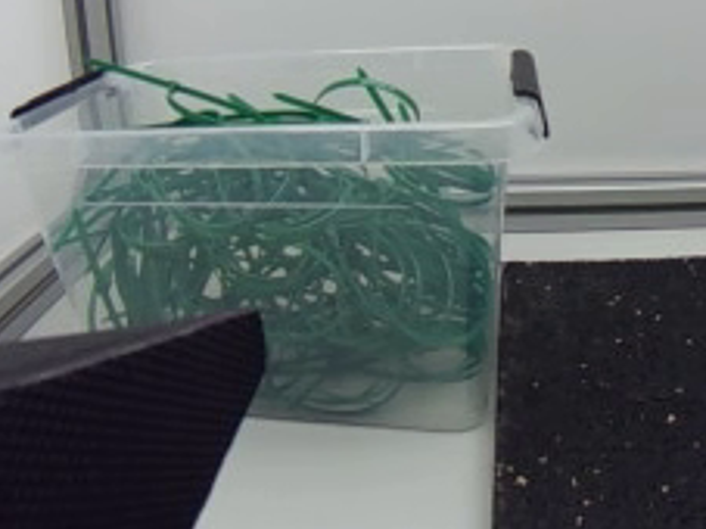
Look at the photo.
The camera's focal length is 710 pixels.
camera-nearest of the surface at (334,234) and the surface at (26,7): the surface at (334,234)
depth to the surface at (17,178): 544 mm
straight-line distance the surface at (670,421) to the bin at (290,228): 214 mm
